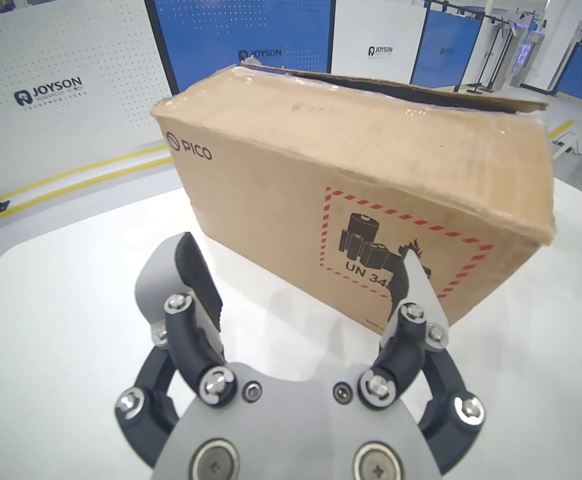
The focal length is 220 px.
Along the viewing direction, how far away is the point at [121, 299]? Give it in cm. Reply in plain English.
The image puts the point at [121, 299] at a depth of 25 centimetres.
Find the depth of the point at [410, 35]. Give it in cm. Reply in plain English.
From where the picture was taken, the point at [410, 35] is about 238 centimetres away.
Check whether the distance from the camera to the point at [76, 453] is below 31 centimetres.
yes
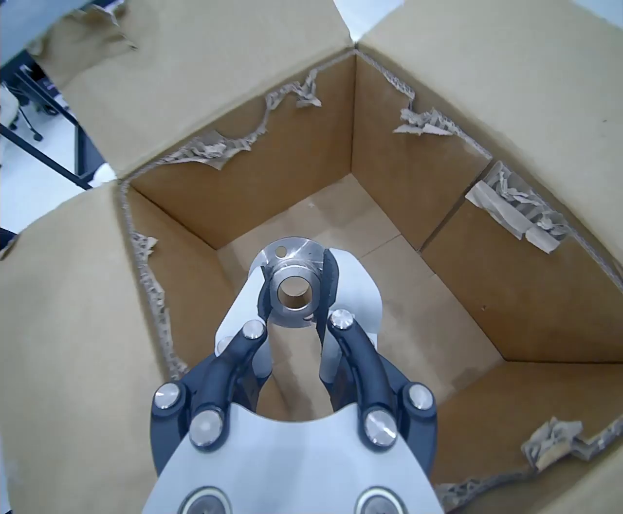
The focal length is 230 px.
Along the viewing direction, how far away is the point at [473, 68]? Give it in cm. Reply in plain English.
The image puts the point at [473, 68] at a depth of 15 centimetres.
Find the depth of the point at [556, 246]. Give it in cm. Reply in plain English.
From where the picture was taken, the point at [556, 246] is about 13 centimetres away.
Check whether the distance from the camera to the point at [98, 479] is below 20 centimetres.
yes
